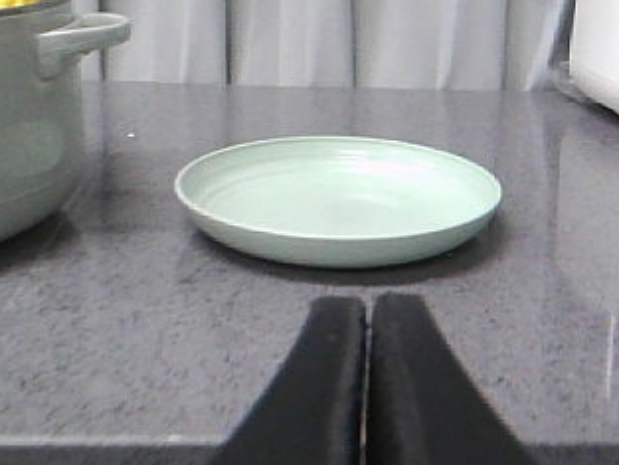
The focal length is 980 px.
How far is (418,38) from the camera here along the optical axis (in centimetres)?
98.9

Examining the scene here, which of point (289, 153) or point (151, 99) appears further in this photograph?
point (151, 99)

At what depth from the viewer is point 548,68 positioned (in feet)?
3.235

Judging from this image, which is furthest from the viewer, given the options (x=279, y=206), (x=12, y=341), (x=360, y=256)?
(x=279, y=206)

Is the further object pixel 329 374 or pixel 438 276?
pixel 438 276

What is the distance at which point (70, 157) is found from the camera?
573mm

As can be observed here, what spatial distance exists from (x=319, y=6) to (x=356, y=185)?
361 millimetres

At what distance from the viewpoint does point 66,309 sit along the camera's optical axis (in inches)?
19.56

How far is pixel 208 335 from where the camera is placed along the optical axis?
0.471 metres

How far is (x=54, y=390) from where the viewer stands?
1.397ft

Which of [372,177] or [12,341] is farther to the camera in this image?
[372,177]

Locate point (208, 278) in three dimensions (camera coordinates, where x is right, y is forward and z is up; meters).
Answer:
(-0.053, 0.534, -0.024)

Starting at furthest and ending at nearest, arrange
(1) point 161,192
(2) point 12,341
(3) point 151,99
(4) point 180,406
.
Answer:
(3) point 151,99, (1) point 161,192, (2) point 12,341, (4) point 180,406

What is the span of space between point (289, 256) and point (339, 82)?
0.496 m

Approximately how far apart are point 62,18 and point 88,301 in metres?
0.165

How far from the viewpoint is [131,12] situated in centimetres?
98.2

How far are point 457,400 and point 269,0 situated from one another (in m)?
0.927

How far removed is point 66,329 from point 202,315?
6.3 centimetres

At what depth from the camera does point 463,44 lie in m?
0.981

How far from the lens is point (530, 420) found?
0.407m

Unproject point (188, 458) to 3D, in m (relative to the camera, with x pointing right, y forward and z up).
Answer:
(-0.045, 0.392, -0.085)

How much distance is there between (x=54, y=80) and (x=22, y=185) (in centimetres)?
6.0

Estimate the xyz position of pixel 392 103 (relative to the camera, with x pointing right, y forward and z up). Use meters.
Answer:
(0.079, 0.922, 0.121)
